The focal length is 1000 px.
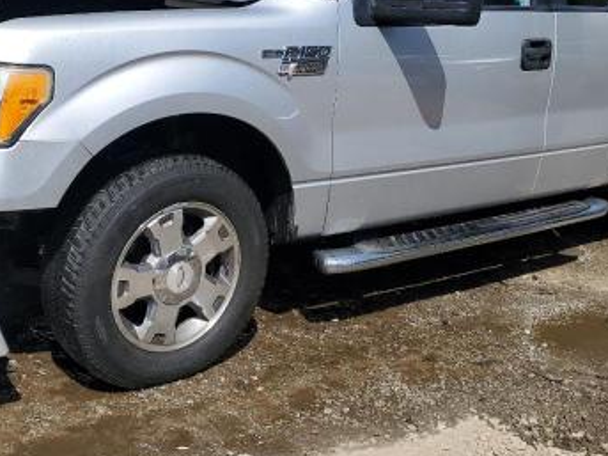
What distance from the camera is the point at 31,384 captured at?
3.66 meters

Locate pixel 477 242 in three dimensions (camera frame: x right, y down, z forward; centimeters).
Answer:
(77, 6, 446)

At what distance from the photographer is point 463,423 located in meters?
3.66

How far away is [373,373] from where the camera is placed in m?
4.01

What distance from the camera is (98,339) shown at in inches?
133

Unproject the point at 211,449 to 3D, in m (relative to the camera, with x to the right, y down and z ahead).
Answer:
(-0.30, 0.72, 3.31)

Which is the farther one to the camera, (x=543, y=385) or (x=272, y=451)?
(x=543, y=385)

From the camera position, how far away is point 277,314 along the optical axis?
14.9 feet

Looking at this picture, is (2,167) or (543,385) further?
(543,385)

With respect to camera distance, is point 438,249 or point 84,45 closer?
point 84,45

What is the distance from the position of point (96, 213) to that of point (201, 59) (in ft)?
2.08

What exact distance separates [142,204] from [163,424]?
0.75 metres

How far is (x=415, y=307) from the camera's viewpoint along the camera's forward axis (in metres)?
4.78

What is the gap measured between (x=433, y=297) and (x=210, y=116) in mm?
1873

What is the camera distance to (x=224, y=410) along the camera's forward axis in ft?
11.8

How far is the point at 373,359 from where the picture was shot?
415 centimetres

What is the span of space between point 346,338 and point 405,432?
86 cm

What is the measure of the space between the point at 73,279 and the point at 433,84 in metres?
1.72

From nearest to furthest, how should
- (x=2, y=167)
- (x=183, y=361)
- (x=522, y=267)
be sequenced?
(x=2, y=167) < (x=183, y=361) < (x=522, y=267)

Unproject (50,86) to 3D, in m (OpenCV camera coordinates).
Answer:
(-0.79, -0.44, 3.06)

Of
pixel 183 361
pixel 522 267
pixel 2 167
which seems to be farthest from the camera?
pixel 522 267

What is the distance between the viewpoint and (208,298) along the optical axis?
12.1 ft

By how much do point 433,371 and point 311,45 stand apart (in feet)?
4.63
